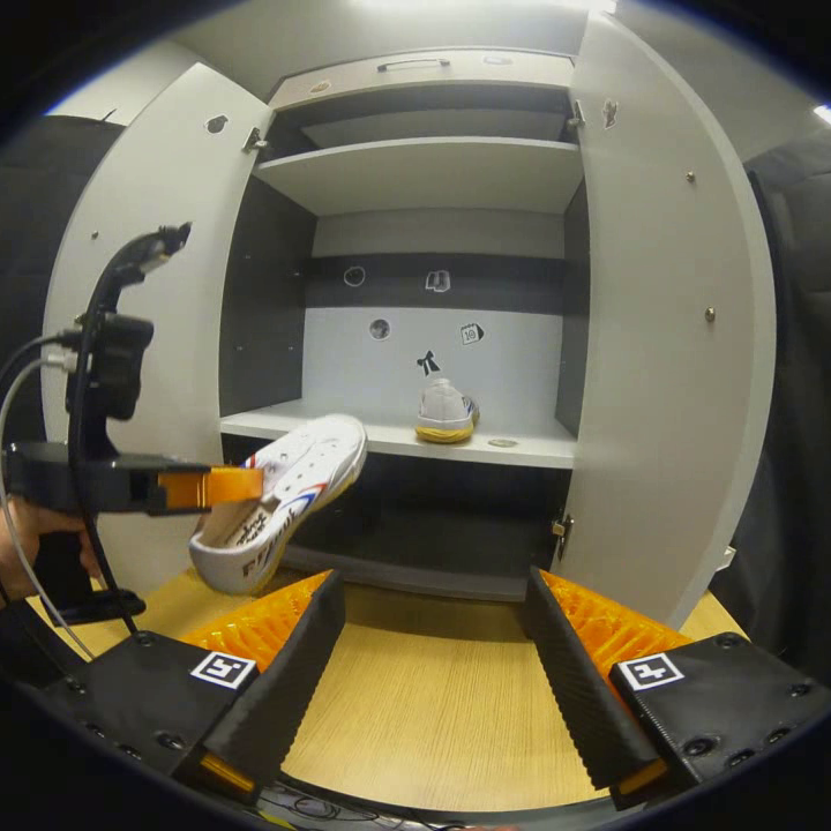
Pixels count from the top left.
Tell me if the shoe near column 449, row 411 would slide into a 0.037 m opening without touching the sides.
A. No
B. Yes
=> A. No
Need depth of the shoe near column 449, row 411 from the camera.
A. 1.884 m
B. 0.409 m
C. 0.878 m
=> B. 0.409 m
